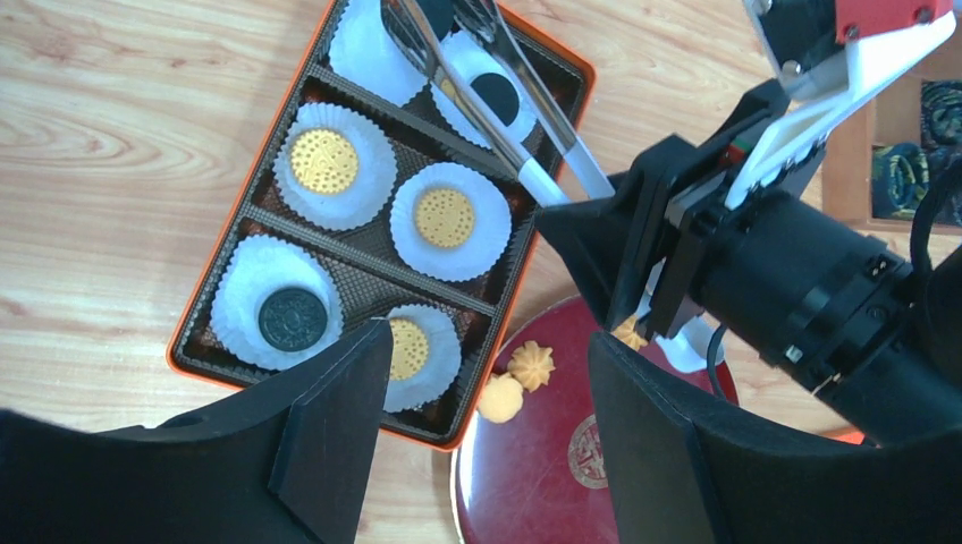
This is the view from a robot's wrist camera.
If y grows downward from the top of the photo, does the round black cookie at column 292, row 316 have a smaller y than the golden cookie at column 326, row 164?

no

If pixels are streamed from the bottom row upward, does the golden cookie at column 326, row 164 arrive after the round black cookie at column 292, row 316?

yes

